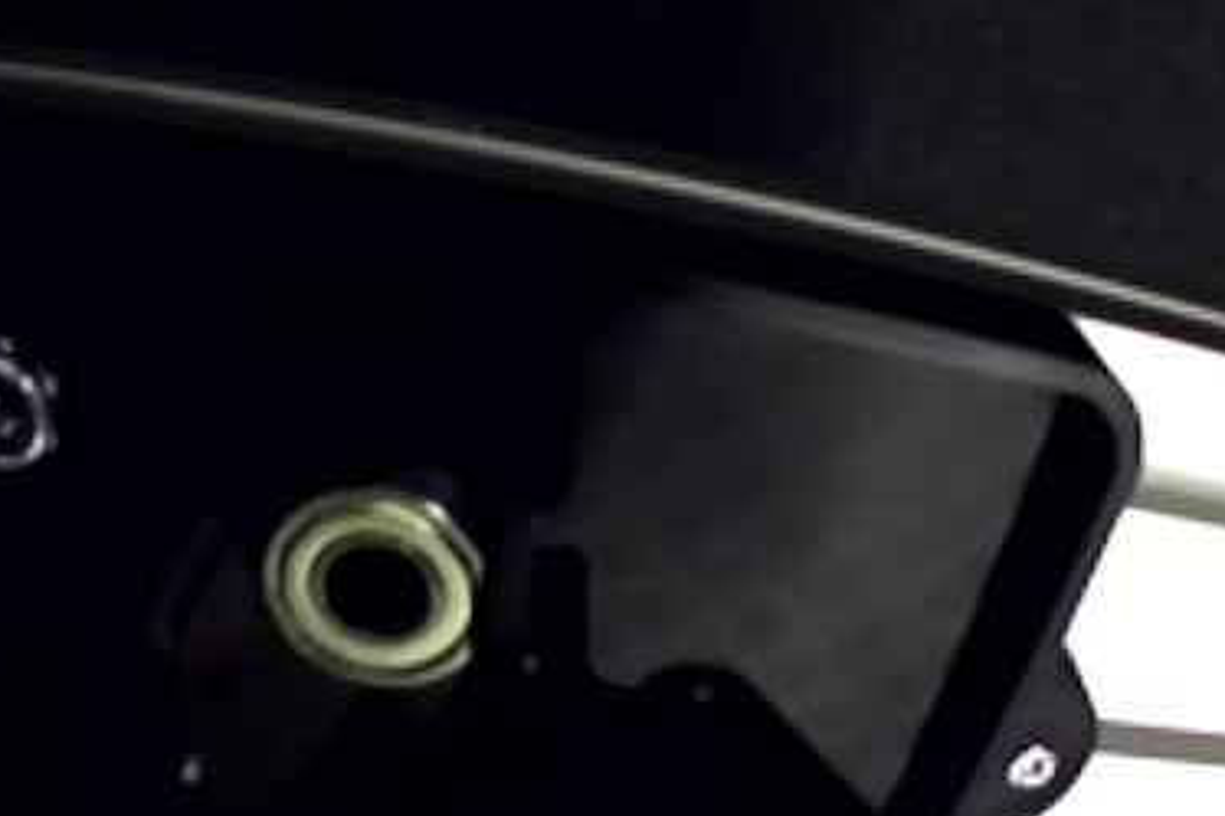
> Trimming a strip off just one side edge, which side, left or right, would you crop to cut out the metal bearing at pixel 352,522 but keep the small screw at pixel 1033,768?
Left.
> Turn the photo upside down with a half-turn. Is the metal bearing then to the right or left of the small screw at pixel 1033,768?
Right.
